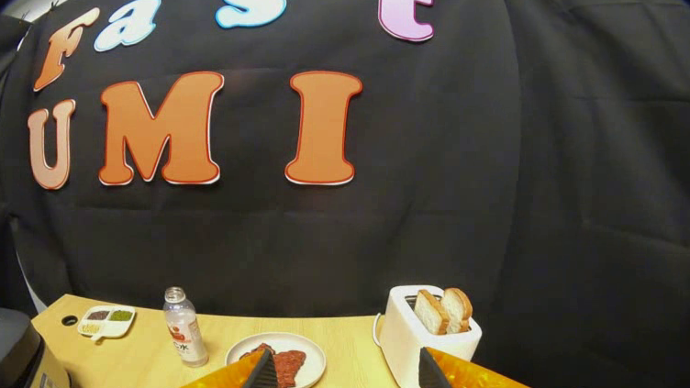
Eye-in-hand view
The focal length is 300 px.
Looking through the camera, the surface at (x=456, y=120) is about 71.4 cm away.
The z-distance from the camera to the surface at (x=464, y=259) is 78.0 cm.
Seen from the camera, the surface at (x=189, y=282) lies at a depth of 69.0 cm.
In this image, the depth of the surface at (x=406, y=283) is roughly 77.0 cm.
The surface at (x=405, y=198) has a depth from the camera of 72.9 cm.
The depth of the surface at (x=487, y=176) is 74.7 cm.
By my estimate, the surface at (x=423, y=58) is 67.7 cm from the camera.
